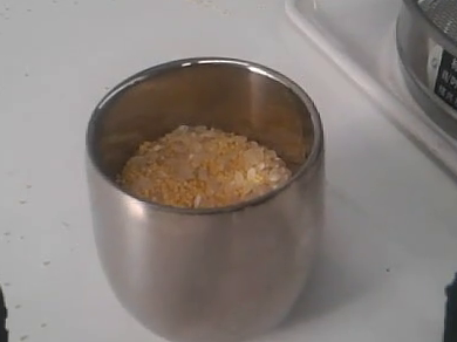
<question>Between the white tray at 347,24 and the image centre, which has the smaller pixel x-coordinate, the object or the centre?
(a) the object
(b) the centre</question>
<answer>(b)</answer>
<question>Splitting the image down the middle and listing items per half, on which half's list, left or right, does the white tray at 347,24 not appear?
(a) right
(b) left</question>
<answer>(b)</answer>
